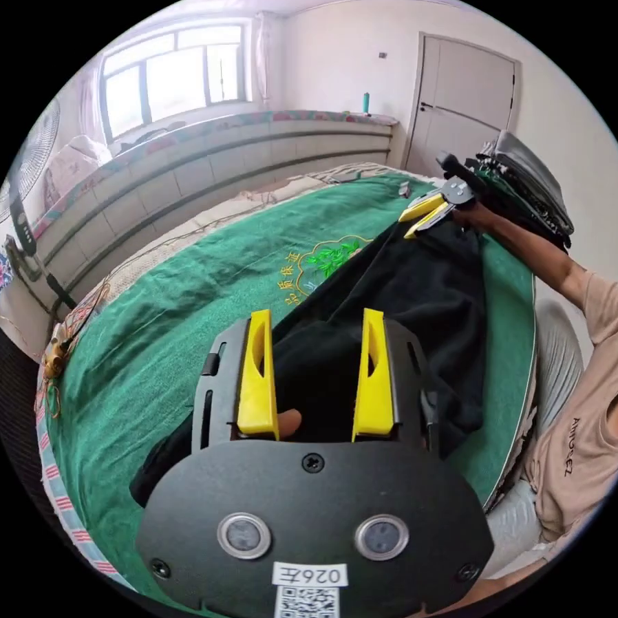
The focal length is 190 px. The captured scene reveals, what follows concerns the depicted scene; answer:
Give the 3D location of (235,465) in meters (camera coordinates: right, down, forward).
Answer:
(-0.022, 0.046, 0.043)

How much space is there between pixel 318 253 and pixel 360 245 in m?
0.099

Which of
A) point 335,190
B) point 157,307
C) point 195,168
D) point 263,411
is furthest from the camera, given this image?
point 195,168

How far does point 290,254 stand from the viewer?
0.395 meters

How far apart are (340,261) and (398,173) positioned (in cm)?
79.5

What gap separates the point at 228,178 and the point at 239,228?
90.9 cm

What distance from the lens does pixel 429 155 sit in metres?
1.520

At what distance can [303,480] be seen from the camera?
4.0cm

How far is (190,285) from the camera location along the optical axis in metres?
0.343

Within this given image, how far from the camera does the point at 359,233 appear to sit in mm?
436

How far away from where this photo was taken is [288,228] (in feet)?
1.445

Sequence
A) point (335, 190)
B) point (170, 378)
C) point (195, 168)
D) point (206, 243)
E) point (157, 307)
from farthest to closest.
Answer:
1. point (195, 168)
2. point (335, 190)
3. point (206, 243)
4. point (157, 307)
5. point (170, 378)

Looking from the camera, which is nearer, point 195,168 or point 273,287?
point 273,287

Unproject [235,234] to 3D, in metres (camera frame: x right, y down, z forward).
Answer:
(-0.178, -0.178, 0.427)

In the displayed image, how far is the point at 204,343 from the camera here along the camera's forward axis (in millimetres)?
276

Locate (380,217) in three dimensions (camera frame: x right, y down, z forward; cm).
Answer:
(19.7, -25.8, 48.8)

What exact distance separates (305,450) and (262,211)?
565 mm

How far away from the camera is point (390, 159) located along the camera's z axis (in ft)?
6.073

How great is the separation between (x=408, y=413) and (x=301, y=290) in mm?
291

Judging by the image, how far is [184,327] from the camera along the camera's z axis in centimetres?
30.6

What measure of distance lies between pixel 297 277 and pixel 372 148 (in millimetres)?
2241

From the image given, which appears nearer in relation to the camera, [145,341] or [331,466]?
[331,466]
